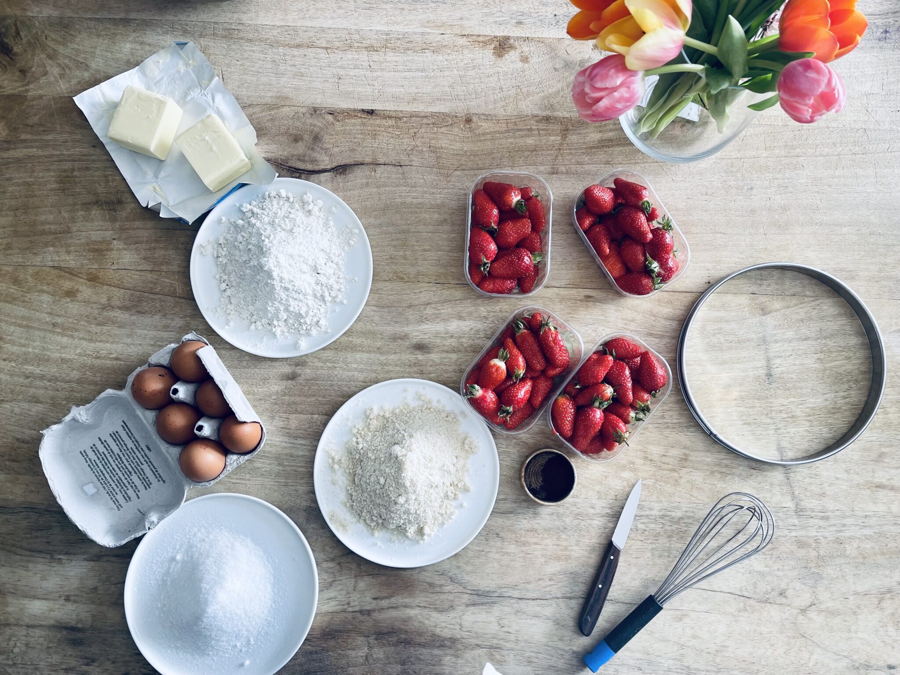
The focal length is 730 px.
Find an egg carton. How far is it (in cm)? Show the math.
Location: (132, 455)
Opposite edges: (63, 508), (232, 378)
Span in pixels = √((232 - 63)² + (508 - 378)²) = 213 px
Real span ≈ 22.2 cm
Depth = focal length · real span / span in pixels = 730 · 22.2 / 213 = 76.1 cm
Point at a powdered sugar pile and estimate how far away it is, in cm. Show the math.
Location: (283, 266)
Opposite edges: (275, 335), (288, 194)
Span in pixels = √((288 - 275)² + (335 - 194)²) = 142 px
Real span ≈ 15.1 cm
Depth = focal length · real span / span in pixels = 730 · 15.1 / 142 = 77.6 cm
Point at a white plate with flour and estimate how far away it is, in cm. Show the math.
Location: (463, 505)
Opposite edges: (341, 406), (465, 545)
Span in pixels = √((465 - 341)² + (545 - 406)²) = 186 px
Real span ≈ 20.1 cm
Depth = focal length · real span / span in pixels = 730 · 20.1 / 186 = 78.9 cm
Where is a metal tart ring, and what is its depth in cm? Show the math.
Location: (872, 347)
Opposite edges: (676, 360), (887, 365)
Span in pixels = √((887 - 676)² + (365 - 360)²) = 211 px
Real span ≈ 23.3 cm
Depth = focal length · real span / span in pixels = 730 · 23.3 / 211 = 80.6 cm
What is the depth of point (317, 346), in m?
0.784
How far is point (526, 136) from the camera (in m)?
0.815
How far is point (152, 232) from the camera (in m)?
0.805
